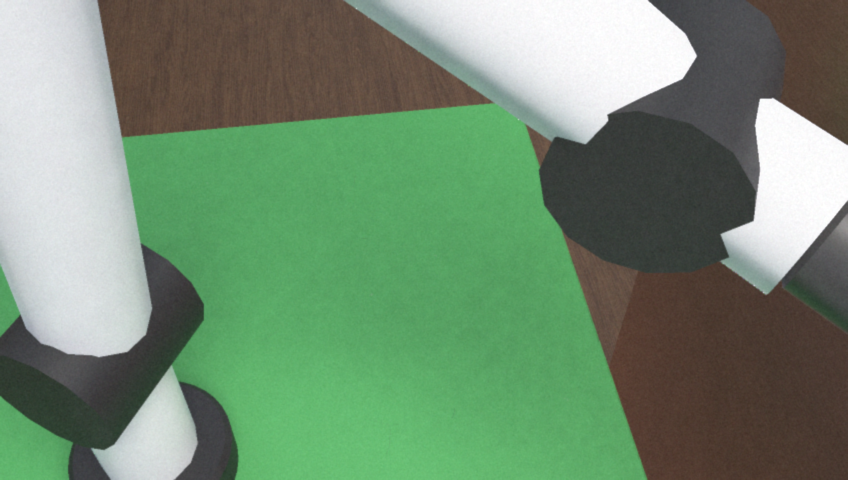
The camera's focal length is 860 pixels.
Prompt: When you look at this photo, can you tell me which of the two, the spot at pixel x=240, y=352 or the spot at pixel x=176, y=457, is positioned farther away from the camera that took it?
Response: the spot at pixel x=240, y=352

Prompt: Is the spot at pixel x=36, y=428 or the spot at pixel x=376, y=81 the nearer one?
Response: the spot at pixel x=36, y=428

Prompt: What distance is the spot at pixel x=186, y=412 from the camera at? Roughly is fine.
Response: around 54 centimetres

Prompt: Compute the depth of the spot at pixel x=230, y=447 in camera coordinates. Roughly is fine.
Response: around 56 centimetres

